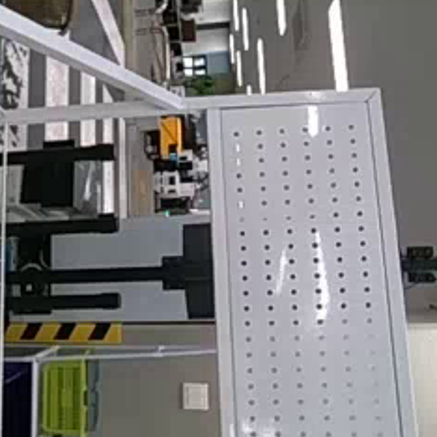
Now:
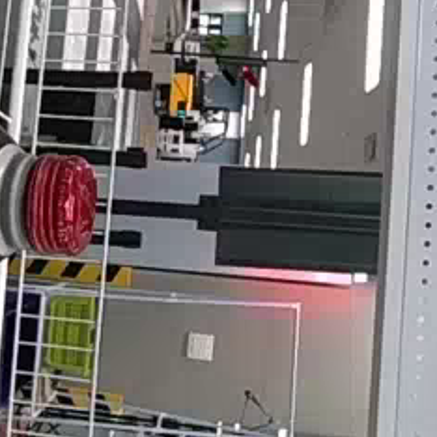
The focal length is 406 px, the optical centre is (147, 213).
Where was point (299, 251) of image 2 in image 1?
hidden
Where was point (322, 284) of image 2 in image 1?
hidden
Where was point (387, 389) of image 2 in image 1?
out of view
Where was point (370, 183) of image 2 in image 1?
hidden
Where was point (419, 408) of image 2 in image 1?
out of view
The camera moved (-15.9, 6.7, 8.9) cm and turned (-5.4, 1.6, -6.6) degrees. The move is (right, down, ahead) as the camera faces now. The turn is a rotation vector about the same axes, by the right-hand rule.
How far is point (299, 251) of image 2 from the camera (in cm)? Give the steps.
In image 1: hidden, so can't triangulate
Depth ≈ 130.7 cm
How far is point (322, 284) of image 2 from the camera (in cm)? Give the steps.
In image 1: hidden, so can't triangulate
Depth ≈ 185.9 cm
